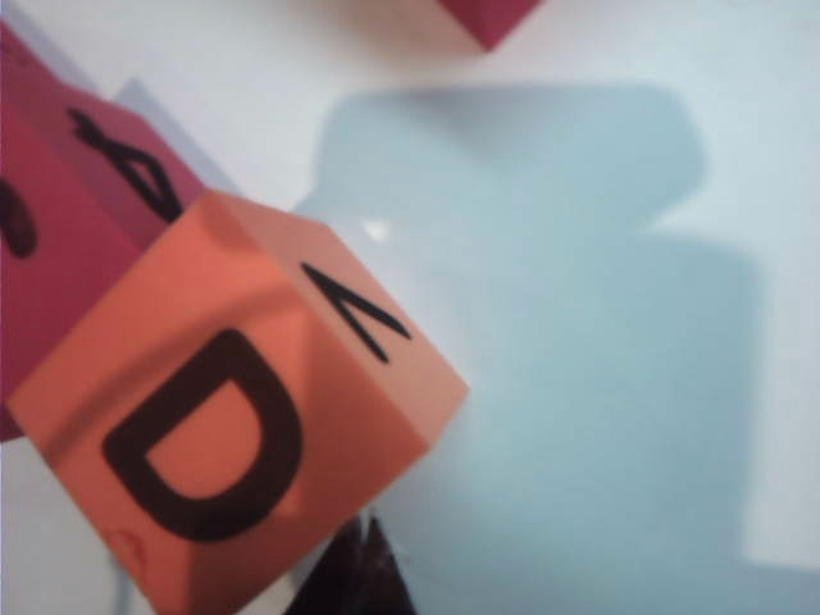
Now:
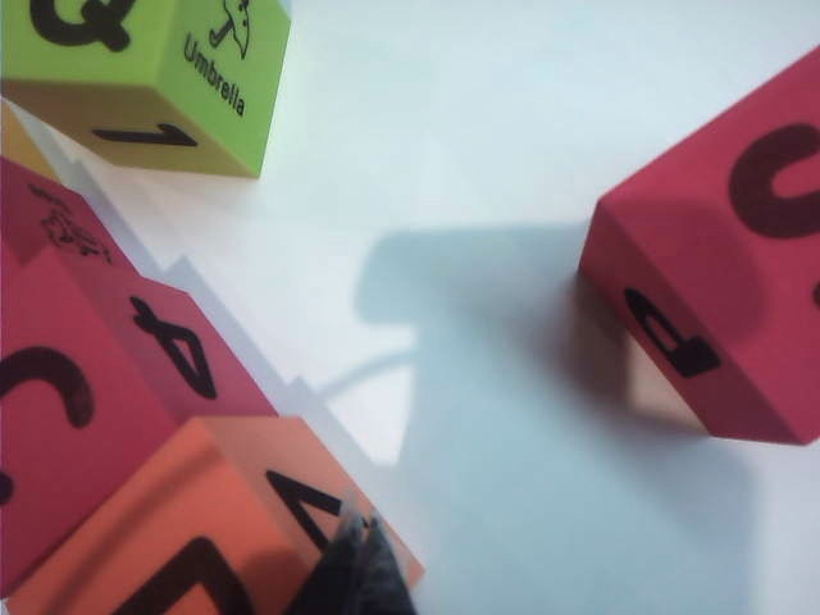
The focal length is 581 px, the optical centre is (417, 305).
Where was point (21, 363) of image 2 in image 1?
out of view
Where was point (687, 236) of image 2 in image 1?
out of view
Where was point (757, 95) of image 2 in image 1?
out of view
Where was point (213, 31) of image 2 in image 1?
out of view
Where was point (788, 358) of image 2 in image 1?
out of view
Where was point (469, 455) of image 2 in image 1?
[273, 131]
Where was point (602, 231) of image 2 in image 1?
out of view
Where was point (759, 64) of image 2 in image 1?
out of view
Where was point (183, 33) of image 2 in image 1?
out of view
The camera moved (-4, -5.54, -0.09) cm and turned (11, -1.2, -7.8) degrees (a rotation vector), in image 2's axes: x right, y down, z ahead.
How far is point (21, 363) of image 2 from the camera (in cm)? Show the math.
In image 1: out of view, so can't triangulate
Depth by eye ≈ 11.7 cm
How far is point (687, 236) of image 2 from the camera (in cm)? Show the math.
In image 1: out of view, so can't triangulate
Depth by eye ≈ 9.5 cm
